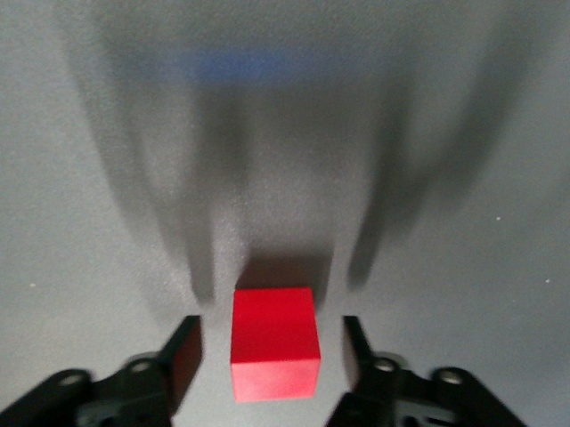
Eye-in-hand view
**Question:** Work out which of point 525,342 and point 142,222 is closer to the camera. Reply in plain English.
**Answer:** Measured from the camera, the closer of point 525,342 and point 142,222 is point 142,222.

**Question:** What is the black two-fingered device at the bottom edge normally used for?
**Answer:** Gripping and picking up objects

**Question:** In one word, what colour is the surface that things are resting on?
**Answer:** Grey

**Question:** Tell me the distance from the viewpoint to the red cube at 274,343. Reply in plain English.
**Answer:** The distance between the lens and the red cube at 274,343 is 0.132 m.

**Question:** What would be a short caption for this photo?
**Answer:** Red block between gripper fingers

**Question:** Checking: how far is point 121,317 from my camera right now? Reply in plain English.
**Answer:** Seen from the camera, point 121,317 lies at a depth of 0.158 m.

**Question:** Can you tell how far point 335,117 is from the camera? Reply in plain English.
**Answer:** Point 335,117 appears at a camera distance of 0.114 m.

